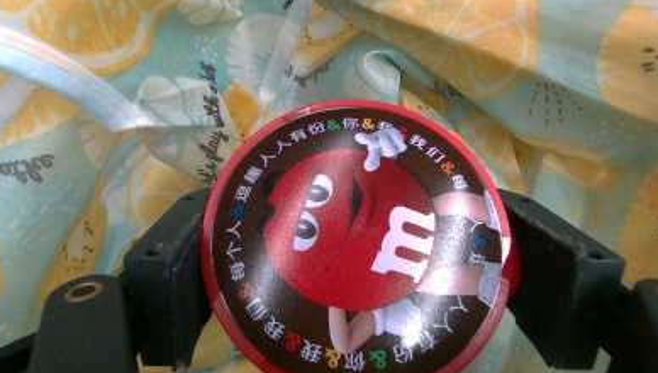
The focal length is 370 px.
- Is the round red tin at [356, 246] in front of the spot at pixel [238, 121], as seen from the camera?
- yes
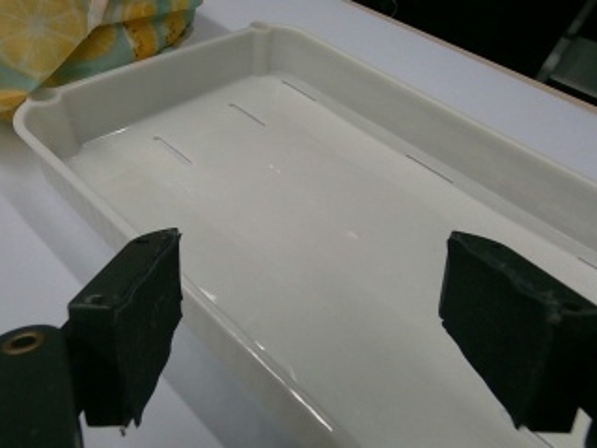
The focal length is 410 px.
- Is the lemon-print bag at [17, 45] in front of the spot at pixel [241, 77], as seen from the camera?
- yes
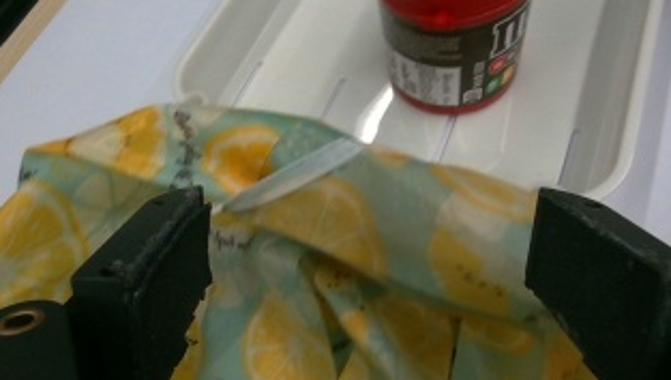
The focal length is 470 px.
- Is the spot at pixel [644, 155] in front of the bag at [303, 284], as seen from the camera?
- no
